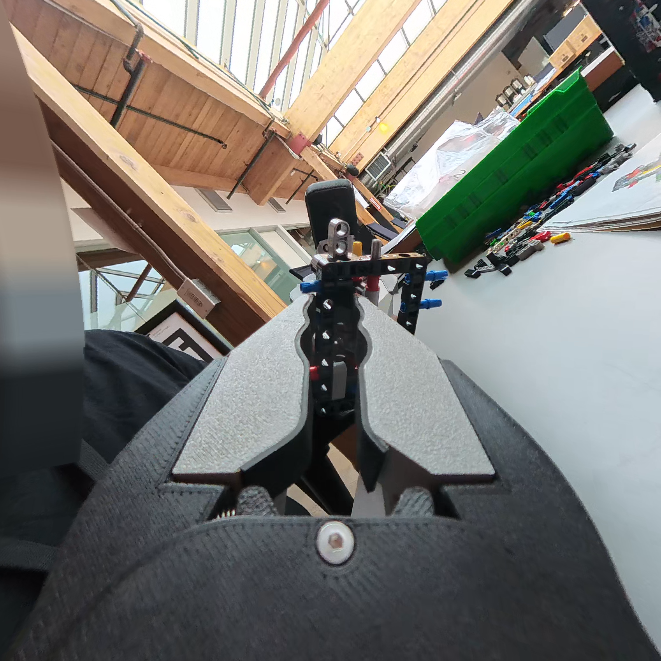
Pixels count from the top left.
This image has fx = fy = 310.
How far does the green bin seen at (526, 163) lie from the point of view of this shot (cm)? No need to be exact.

46 cm

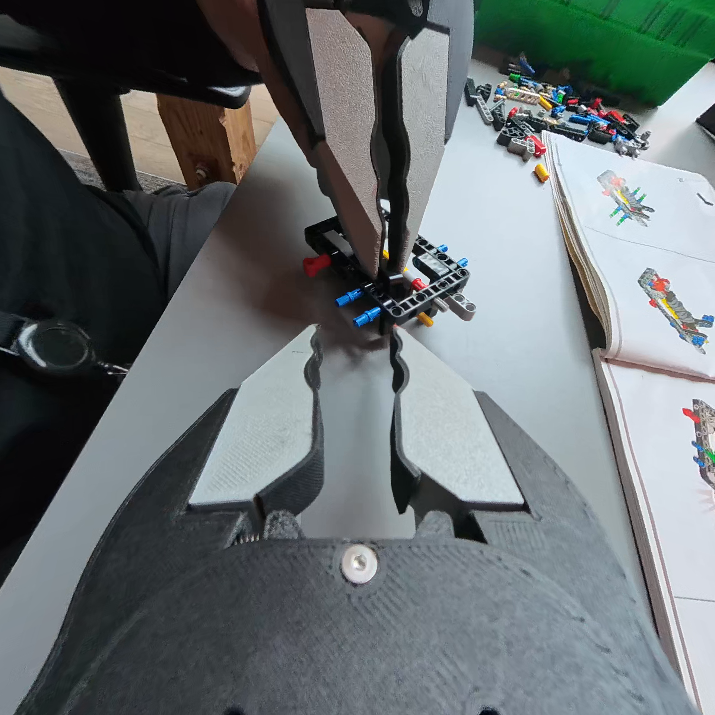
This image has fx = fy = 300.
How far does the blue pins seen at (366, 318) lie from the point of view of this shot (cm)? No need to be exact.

15 cm

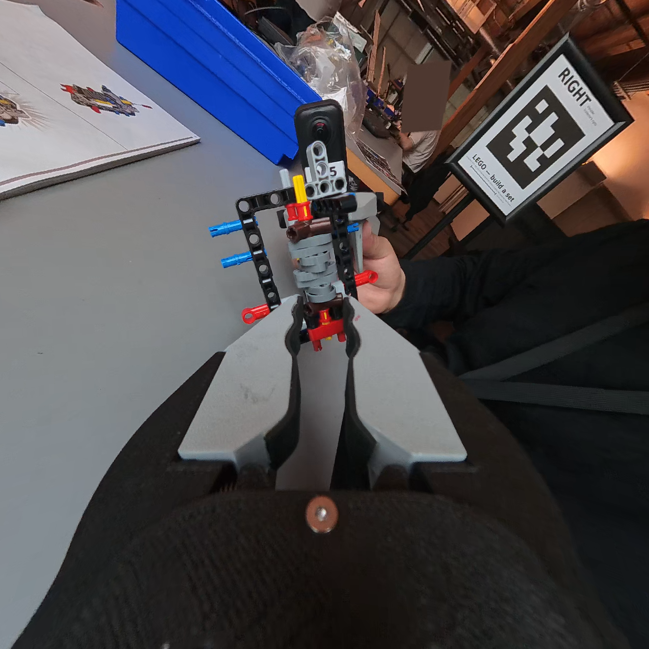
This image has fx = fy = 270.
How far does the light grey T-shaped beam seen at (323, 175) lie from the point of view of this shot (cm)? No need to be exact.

13 cm

